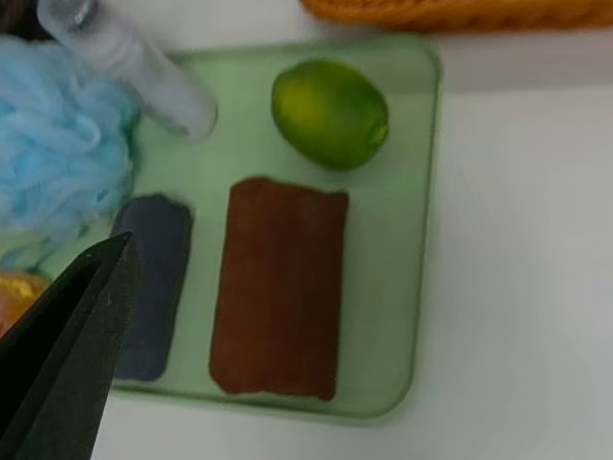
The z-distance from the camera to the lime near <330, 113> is 41 centimetres.
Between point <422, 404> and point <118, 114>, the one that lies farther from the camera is point <118, 114>.
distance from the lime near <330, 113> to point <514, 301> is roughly 16 centimetres
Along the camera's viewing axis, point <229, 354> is 40 centimetres out.
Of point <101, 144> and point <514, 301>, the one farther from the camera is point <101, 144>.
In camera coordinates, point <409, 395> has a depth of 41 centimetres.
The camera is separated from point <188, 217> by 48 centimetres.
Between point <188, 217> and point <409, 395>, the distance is 20 centimetres.
